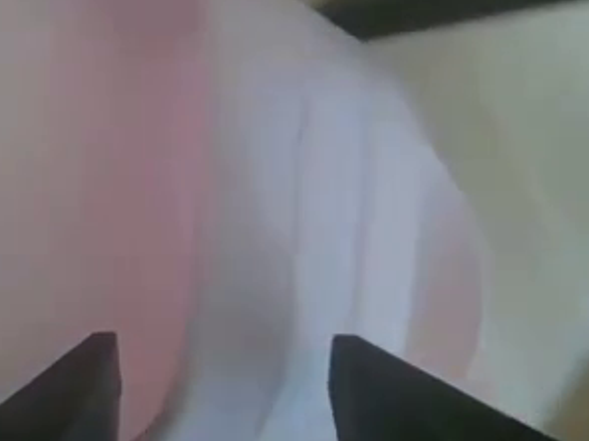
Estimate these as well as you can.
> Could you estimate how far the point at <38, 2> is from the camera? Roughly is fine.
In camera coordinates, the point at <38, 2> has a depth of 6 inches.
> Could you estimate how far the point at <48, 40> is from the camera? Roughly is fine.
In camera coordinates, the point at <48, 40> has a depth of 6 inches.
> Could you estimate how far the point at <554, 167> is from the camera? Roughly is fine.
In camera coordinates, the point at <554, 167> has a depth of 10 inches.
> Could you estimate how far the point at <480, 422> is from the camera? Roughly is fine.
In camera coordinates, the point at <480, 422> has a depth of 3 inches.
